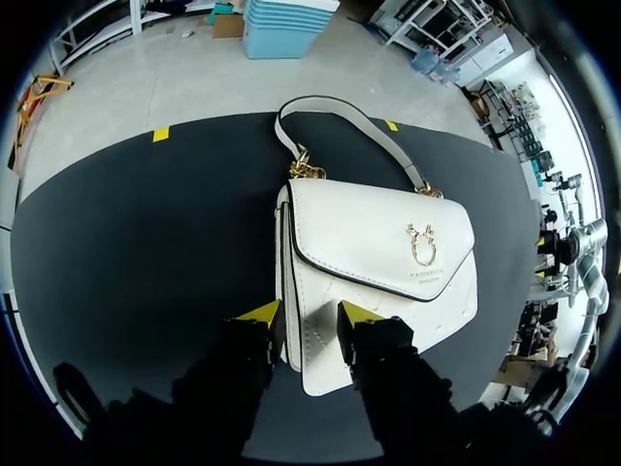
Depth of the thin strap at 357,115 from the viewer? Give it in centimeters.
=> Looks like 21.2 cm.
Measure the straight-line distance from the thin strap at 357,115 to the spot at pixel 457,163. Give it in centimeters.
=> Around 24.7 cm, point to point.
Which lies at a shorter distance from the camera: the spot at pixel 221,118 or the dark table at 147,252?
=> the dark table at 147,252
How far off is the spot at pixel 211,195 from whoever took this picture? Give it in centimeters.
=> Approximately 15.1 cm.
